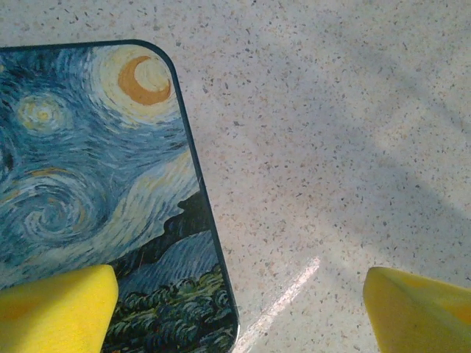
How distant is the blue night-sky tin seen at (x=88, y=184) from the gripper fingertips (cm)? 6.2 centimetres.
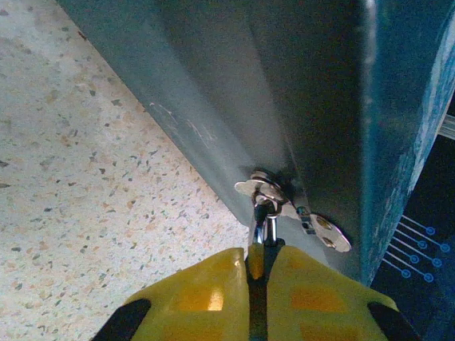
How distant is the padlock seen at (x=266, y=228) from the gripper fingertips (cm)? 1.1 centimetres.
